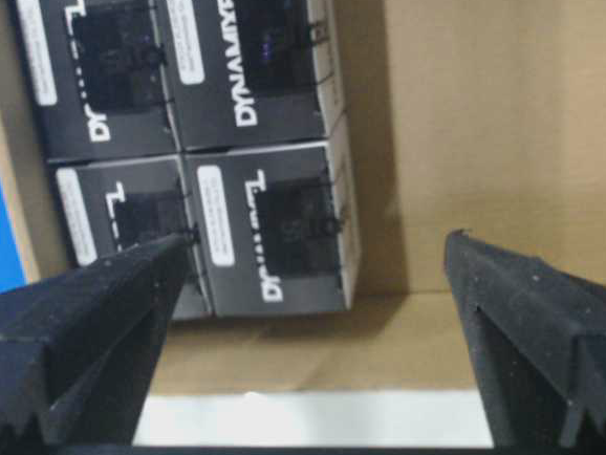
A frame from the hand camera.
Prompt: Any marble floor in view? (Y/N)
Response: N

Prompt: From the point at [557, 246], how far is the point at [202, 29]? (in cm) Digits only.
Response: 15.6

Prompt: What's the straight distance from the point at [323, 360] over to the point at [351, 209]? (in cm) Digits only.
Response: 5.8

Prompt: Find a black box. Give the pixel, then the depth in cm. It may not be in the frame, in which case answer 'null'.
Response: [275, 229], 22.8 centimeters

